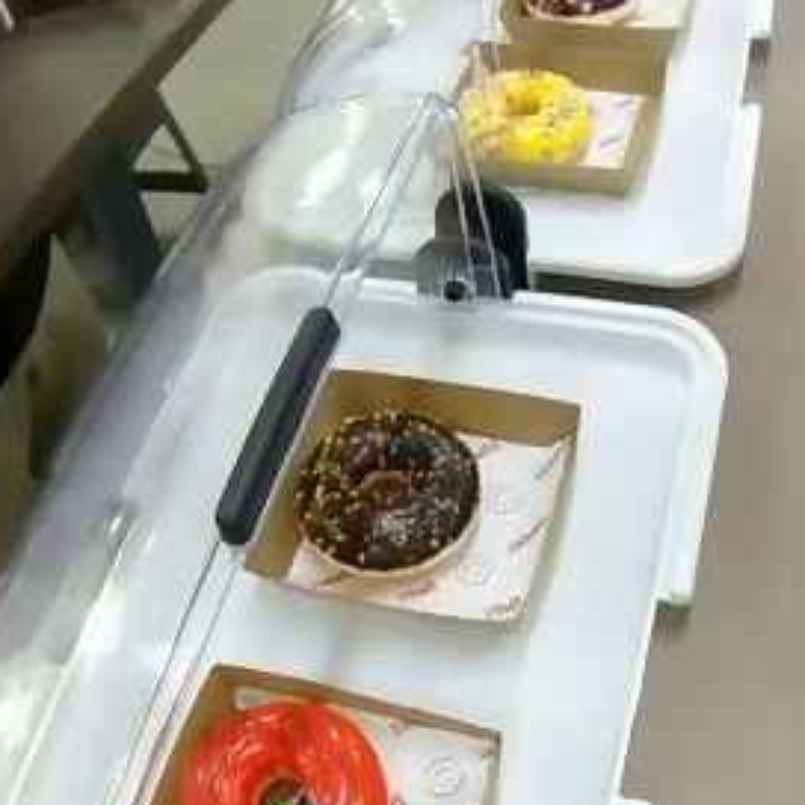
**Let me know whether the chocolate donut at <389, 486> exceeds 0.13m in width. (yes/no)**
No.

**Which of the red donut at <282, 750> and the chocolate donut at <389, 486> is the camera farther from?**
The chocolate donut.

